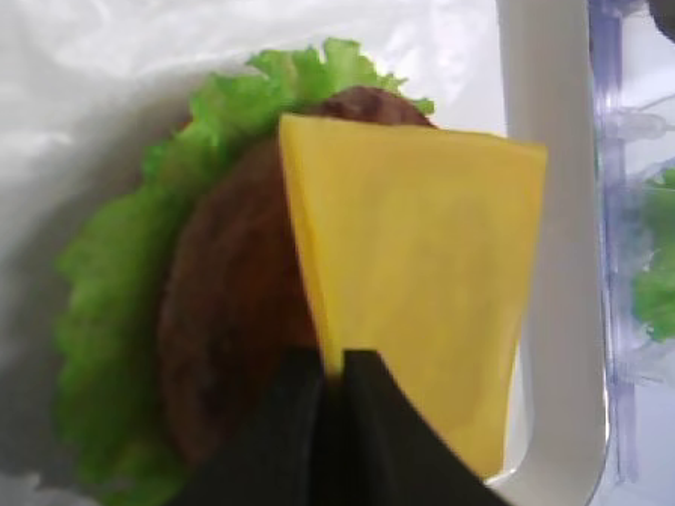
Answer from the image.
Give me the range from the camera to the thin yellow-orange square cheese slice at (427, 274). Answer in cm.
It's 15.2cm away.
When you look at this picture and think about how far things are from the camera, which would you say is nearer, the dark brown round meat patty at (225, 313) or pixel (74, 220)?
The dark brown round meat patty at (225, 313), I think.
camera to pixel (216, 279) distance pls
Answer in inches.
Close to 5.0in.
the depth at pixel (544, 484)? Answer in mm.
I'd estimate 266mm.
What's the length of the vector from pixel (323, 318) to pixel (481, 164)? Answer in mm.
My estimate is 57mm.
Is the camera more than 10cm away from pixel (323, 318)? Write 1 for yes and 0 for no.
1
